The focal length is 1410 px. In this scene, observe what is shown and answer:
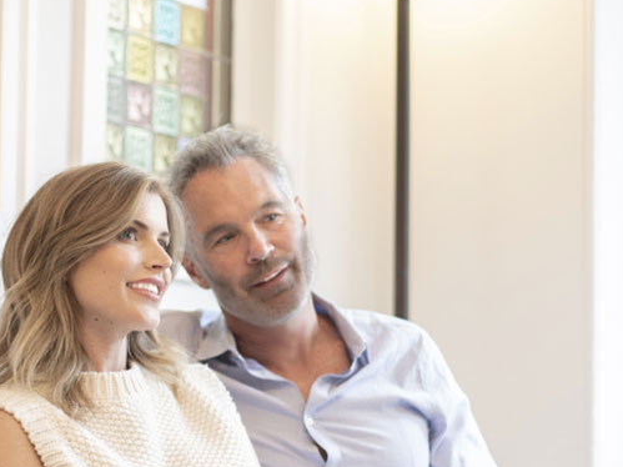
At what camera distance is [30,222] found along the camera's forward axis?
1.92 meters

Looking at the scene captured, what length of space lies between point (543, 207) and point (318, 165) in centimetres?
52

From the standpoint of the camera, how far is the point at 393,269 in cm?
328

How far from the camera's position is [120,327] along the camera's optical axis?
1.92 m

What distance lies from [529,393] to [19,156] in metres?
1.27

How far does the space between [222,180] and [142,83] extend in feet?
2.15

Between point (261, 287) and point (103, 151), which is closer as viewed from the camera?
point (261, 287)

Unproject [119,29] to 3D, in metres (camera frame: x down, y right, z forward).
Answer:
(-0.40, -0.38, 2.83)

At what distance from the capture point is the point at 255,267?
88.4 inches

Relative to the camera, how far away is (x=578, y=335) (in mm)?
3059

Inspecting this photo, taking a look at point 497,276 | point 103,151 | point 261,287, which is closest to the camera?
point 261,287

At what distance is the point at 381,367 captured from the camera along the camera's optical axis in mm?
2322

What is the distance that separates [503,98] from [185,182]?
1119mm

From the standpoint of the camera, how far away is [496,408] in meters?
3.14

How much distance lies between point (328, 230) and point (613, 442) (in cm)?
80

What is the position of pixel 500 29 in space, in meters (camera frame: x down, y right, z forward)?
(-0.46, 0.43, 3.24)

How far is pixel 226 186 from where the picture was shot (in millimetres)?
2291

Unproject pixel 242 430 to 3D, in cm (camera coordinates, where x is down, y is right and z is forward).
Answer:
(28, -10, 197)

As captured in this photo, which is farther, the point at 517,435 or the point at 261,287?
the point at 517,435

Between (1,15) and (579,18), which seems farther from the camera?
(579,18)

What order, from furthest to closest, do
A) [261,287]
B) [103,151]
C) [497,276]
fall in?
[497,276] → [103,151] → [261,287]

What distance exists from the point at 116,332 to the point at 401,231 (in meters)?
1.33

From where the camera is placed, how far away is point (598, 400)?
304 centimetres
